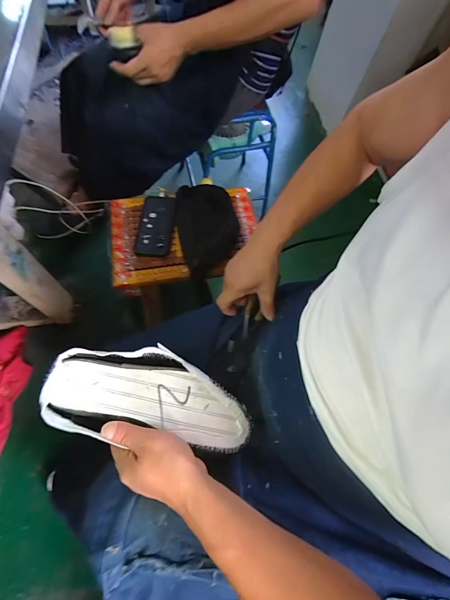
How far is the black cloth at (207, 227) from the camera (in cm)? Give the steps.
Opposite edges: (182, 186), (206, 278)
Physical size parallel to the image plane ≈ 23.0 cm
Size in the image = √((206 − 182)² + (278 − 186)²) = 95 px
Focal length ≈ 290 px
Distance = focal length × physical size / size in the image = 290 × 23.0 / 95 = 70.2 cm
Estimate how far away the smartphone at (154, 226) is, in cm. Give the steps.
Opposite edges: (161, 195), (150, 257)
Physical size parallel to the image plane ≈ 14.9 cm
Size in the image = √((161 − 150)² + (257 − 195)²) = 63 px
Distance = focal length × physical size / size in the image = 290 × 14.9 / 63 = 68.6 cm
